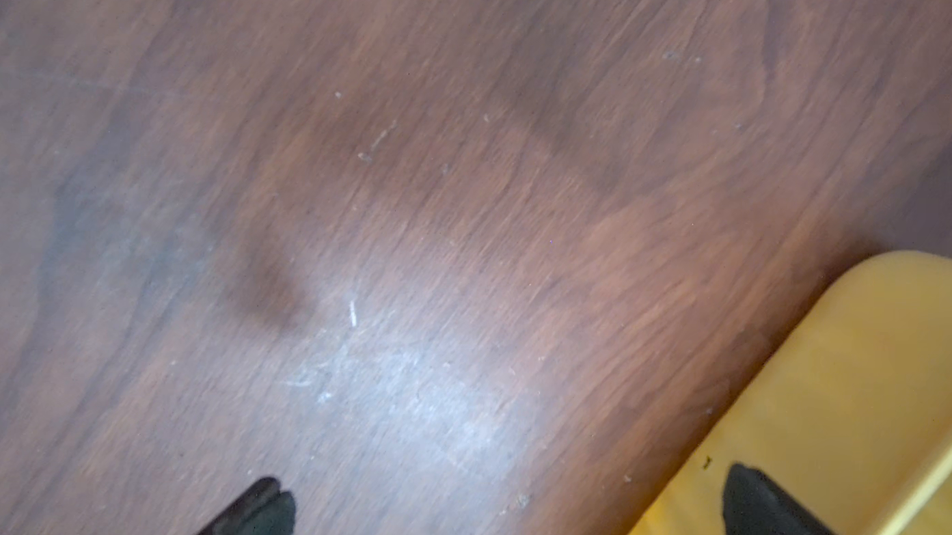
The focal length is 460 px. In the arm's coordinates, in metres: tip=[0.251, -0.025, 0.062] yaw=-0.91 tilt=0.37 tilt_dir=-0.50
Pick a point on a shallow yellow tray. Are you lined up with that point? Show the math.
Shallow yellow tray: at (949, 372)
Spot straight below the gripper: (463, 346)
Error right in the picture ≈ 0.127 m
Error up in the picture ≈ -0.003 m
Picture right, in the arm's axes = (cos(yaw), sin(yaw)) = (cos(-0.91), sin(-0.91)) = (0.614, -0.790)
Picture up, in the arm's axes = (-sin(yaw), cos(yaw)) = (0.790, 0.614)
Move = error right · picture right + error up · picture up = 0.127 · (0.614, -0.790) + (-0.003) · (0.790, 0.614) = (0.076, -0.102) m
Goal = tip + move = (0.251, -0.025) + (0.076, -0.102) = (0.327, -0.127) m
Distance to move = √(0.076² + (-0.102)²) = 0.127 m
Lined up (within 0.02 m)? 0.127 ≥ 0.02, so no
